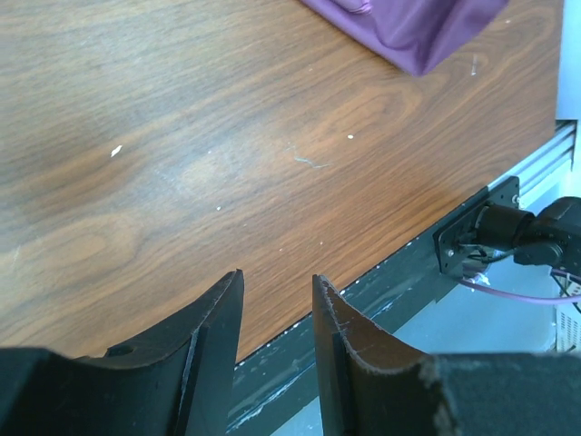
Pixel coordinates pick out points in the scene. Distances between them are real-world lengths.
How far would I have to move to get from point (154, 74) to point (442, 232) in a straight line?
roughly 39.2 centimeters

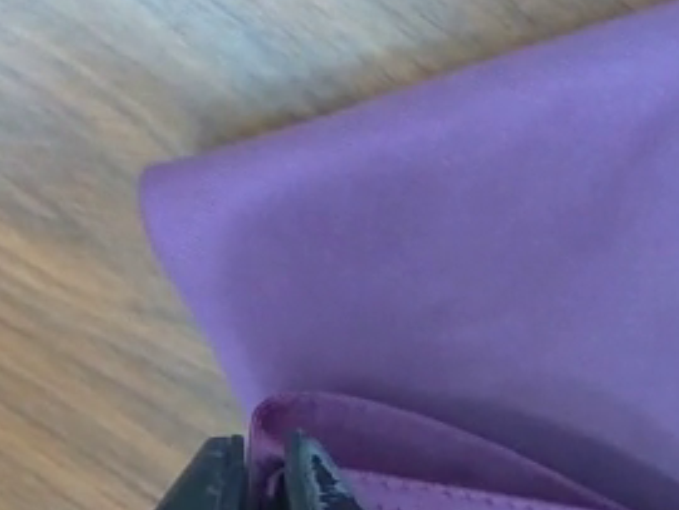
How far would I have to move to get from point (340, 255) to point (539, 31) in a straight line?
roughly 5.0 centimeters

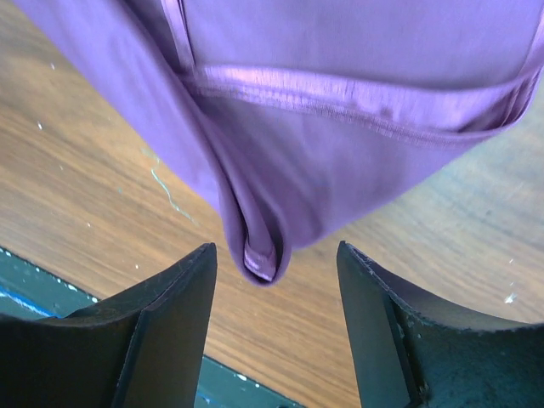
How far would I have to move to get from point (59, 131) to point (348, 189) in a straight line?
roughly 19.1 centimeters

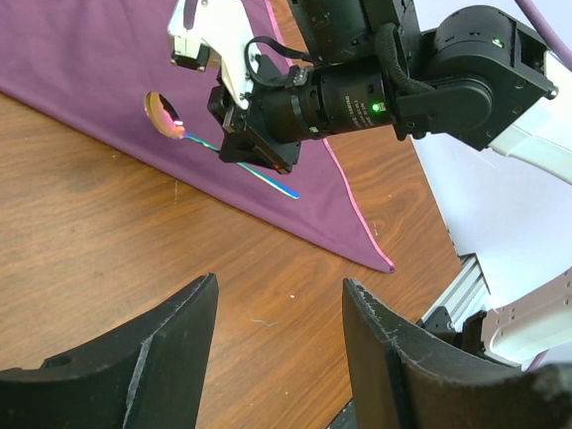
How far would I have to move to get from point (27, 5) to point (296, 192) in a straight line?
roughly 34.3 centimeters

